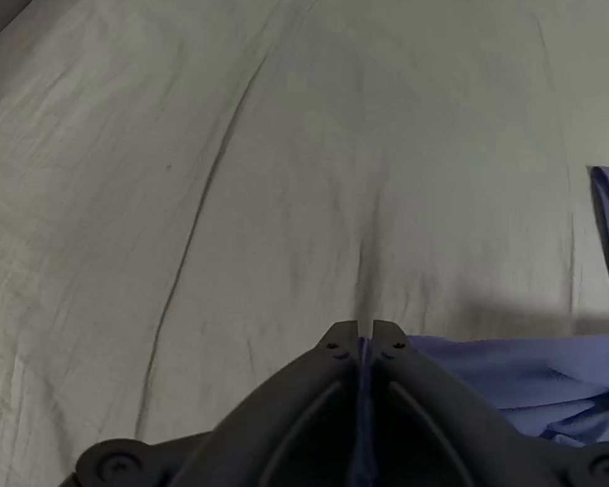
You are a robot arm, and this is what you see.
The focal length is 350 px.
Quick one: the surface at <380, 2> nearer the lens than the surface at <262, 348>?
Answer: no
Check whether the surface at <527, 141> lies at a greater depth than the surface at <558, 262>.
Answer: yes
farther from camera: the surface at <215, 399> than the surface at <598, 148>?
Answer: no
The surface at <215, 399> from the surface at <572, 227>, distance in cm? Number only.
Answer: 26.5
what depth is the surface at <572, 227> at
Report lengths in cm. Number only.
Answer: 21.0
